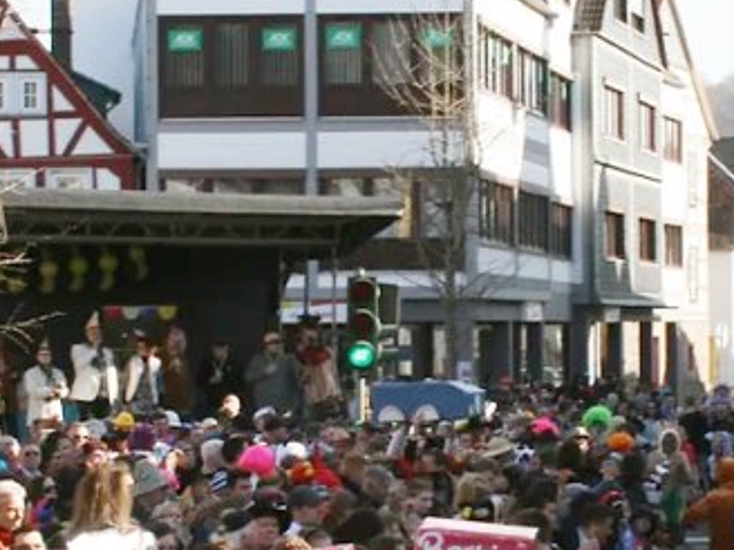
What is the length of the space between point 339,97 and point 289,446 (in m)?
32.6

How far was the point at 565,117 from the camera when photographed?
64.8m

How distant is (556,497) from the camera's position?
19.7m

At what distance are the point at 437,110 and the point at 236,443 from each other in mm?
30653

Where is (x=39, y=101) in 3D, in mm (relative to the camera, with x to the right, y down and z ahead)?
(-6253, -3309, 56003)

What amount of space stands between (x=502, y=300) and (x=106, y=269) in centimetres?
2281

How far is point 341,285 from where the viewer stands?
54.8 meters

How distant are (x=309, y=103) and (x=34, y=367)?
22009 mm

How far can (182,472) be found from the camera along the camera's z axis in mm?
21903

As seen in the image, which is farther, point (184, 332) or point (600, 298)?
point (600, 298)

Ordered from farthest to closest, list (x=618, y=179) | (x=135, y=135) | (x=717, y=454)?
(x=618, y=179), (x=135, y=135), (x=717, y=454)

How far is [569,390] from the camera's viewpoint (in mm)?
47552

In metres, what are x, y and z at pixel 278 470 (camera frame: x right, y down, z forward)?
(-0.62, 1.37, 20.49)

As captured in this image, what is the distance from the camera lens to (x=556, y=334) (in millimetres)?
65659

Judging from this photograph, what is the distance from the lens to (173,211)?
113 feet

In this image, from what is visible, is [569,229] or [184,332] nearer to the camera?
[184,332]

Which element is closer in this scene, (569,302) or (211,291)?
(211,291)

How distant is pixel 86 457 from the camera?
21.0 m

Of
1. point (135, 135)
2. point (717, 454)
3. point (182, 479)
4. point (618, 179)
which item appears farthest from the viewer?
point (618, 179)

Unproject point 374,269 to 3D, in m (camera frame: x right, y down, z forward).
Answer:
(0.15, -0.11, 54.89)

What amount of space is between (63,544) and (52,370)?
57.8 feet

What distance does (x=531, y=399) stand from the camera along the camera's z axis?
141 feet

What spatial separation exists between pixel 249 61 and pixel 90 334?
65.8 feet
